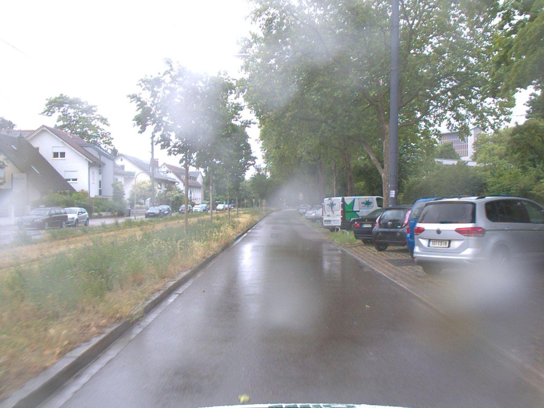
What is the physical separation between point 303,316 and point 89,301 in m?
2.91

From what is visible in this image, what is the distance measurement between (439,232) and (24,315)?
779cm

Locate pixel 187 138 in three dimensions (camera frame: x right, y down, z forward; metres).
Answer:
(-2.58, -1.90, 16.84)

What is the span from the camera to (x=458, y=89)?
87.0 feet

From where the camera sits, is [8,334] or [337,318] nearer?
[8,334]

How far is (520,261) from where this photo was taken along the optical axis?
36.7ft

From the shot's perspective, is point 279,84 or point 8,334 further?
point 279,84

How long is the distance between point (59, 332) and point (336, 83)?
23972 millimetres

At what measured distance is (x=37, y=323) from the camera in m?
6.03

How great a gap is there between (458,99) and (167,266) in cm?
2071

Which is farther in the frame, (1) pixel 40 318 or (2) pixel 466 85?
(2) pixel 466 85

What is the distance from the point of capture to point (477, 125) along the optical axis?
26.7 meters

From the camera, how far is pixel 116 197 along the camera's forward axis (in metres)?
69.0

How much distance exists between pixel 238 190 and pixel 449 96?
51.1 feet

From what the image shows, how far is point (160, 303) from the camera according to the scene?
8.48 metres

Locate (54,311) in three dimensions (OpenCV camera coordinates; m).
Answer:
(-2.70, 1.27, 6.90)

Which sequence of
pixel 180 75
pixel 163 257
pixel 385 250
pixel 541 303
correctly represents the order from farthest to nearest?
pixel 385 250
pixel 180 75
pixel 163 257
pixel 541 303

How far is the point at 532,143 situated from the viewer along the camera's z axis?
28.2 m

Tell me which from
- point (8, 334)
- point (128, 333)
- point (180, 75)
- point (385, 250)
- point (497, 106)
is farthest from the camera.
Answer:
point (497, 106)

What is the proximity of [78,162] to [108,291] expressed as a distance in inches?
2711

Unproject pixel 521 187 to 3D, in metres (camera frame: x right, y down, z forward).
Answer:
(9.26, -0.58, 20.23)

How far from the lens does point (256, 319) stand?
7.36m

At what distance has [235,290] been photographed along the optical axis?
9.92 m
